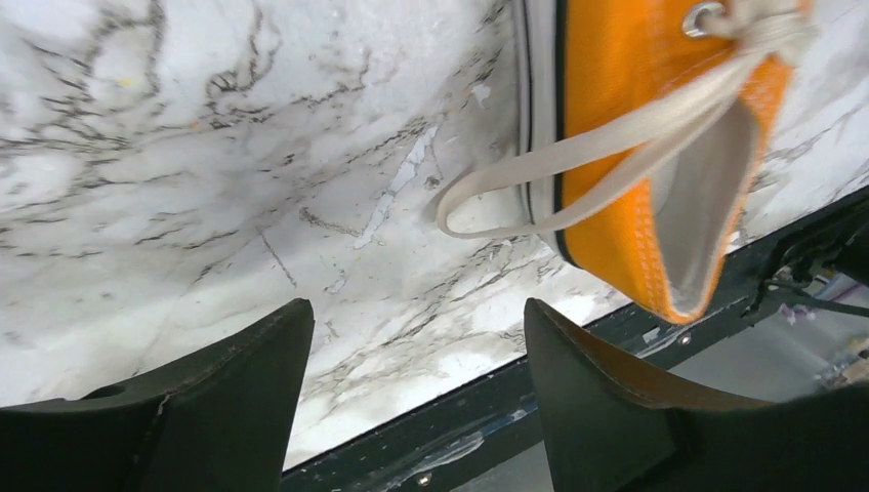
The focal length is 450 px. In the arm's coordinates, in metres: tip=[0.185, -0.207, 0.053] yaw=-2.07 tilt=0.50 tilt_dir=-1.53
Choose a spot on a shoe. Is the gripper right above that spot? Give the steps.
Shoe: pixel (656, 76)
Where the gripper would land: (375, 242)
Offset right in the image ≈ 0.073 m
Offset up in the image ≈ 0.069 m
Image right, in the arm's axes = (cos(yaw), sin(yaw)) = (cos(-2.07), sin(-2.07)) = (-0.479, -0.878)
Image up, in the arm's axes = (-sin(yaw), cos(yaw)) = (0.878, -0.479)
Move = offset right × image right + offset up × image up = 0.073 × (-0.479, -0.878) + 0.069 × (0.878, -0.479) = (0.026, -0.097) m
Target = tip + move = (0.185, -0.207) + (0.026, -0.097) = (0.211, -0.304) m
Distance to move = √(0.026² + (-0.097)²) = 0.100 m
Lined up (within 0.02 m)? 0.100 ≥ 0.02, so no
